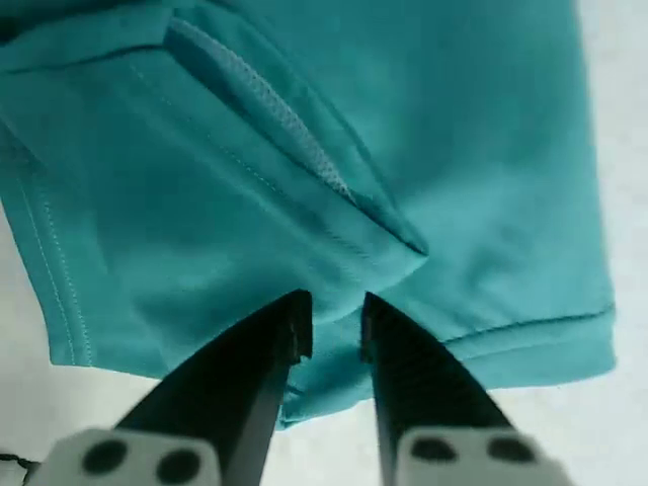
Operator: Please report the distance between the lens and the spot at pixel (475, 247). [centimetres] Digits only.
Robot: 15.2
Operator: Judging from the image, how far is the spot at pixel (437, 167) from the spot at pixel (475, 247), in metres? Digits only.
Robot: 0.032
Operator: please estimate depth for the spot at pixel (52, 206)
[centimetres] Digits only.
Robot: 15.6
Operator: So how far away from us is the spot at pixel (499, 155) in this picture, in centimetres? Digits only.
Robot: 13.4
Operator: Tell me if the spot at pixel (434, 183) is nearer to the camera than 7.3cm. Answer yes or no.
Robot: No.
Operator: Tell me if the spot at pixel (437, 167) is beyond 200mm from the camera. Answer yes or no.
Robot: No.
